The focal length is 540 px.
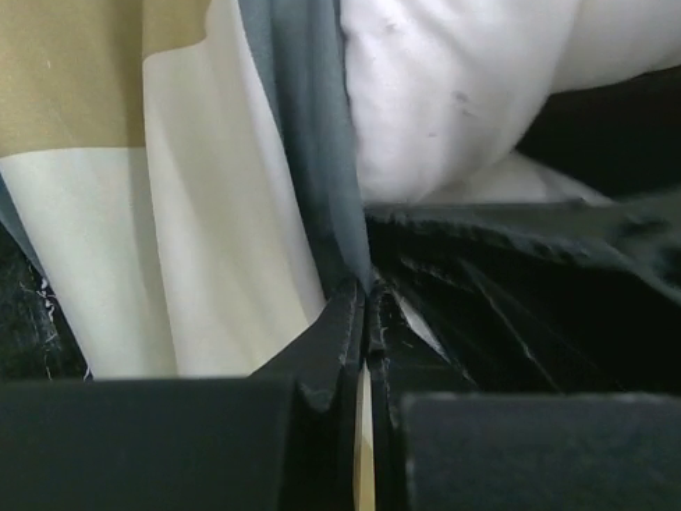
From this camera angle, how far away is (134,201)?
0.165m

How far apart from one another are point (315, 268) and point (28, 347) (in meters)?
0.103

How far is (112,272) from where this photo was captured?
0.165 metres

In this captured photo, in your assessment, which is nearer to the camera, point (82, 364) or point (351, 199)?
point (351, 199)

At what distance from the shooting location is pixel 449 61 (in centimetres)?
12.1

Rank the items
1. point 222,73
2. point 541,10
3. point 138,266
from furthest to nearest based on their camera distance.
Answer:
point 138,266 → point 222,73 → point 541,10

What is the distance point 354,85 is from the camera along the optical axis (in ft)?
0.415

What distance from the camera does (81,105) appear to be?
0.524 feet

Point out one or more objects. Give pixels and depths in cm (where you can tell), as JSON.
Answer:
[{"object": "pillowcase", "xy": [138, 99]}, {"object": "bare pillow", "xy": [485, 45], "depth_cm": 11.9}]

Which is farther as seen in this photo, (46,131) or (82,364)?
(82,364)

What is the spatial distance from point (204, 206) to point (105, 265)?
3.8 cm

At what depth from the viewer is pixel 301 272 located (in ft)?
0.463

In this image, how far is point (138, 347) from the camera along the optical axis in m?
0.169

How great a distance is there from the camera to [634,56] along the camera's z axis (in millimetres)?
136

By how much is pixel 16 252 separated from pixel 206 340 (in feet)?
0.242

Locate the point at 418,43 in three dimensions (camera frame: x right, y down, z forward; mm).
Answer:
(18, -48, 119)

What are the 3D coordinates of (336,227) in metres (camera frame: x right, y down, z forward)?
(-0.001, -0.007, 0.136)

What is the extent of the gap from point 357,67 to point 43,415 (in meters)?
0.106
